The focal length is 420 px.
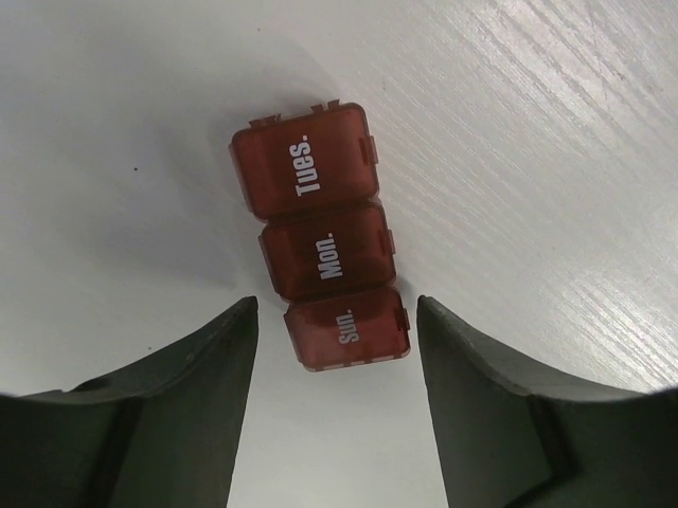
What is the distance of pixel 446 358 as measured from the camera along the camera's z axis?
10.4cm

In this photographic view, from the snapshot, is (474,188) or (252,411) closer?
(474,188)

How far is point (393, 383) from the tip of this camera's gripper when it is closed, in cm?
5.0

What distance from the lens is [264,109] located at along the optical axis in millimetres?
132

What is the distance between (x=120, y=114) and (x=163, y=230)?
0.134ft

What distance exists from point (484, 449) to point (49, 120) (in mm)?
159

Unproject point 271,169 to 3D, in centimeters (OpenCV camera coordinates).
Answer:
(-2.0, -2.5, 11.8)

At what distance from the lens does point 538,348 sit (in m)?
0.167

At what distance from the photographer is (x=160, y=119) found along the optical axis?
13.5 cm

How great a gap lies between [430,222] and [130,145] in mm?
106

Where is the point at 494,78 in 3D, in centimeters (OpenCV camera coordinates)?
(4.7, -5.5, 12.7)

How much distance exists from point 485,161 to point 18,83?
15.3 cm

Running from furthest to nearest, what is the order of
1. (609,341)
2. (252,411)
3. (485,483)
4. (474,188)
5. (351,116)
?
(252,411), (609,341), (474,188), (351,116), (485,483)

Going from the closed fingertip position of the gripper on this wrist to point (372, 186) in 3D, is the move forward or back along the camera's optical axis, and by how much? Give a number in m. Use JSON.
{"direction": "back", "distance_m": 0.029}

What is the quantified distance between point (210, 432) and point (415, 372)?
96 millimetres

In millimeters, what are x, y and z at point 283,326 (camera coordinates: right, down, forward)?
(-24, 28, 166)

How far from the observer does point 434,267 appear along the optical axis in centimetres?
15.3

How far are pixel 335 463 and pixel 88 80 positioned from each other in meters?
0.185

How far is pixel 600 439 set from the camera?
0.046m

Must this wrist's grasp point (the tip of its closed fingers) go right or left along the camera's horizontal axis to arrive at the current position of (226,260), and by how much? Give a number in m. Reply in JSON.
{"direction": "left", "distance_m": 0.042}

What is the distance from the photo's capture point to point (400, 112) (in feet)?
0.432

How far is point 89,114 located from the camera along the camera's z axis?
13.5cm

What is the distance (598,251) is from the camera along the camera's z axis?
149mm

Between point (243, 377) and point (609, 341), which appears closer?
point (243, 377)

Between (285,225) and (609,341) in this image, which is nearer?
(285,225)

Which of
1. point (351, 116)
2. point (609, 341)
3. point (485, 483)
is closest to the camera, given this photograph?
point (485, 483)

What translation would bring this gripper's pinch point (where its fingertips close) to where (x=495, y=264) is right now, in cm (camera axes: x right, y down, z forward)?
(5.8, -1.5, 0.2)
